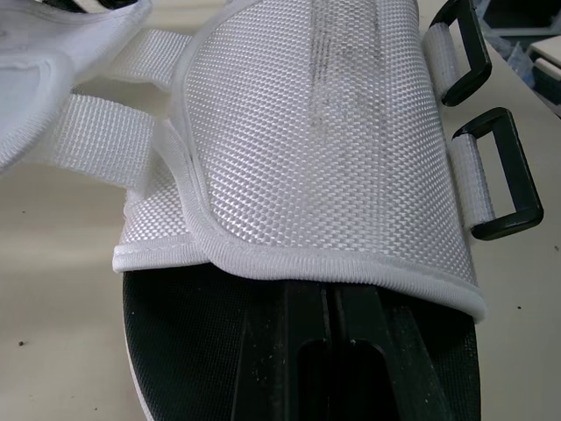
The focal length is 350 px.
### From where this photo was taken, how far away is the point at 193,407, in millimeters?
90

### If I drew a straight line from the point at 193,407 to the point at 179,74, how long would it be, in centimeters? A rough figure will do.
11

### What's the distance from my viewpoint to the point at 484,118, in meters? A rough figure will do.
0.12

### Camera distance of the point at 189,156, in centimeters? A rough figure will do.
10

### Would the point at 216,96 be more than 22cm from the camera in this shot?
No

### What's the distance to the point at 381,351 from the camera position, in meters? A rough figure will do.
0.06

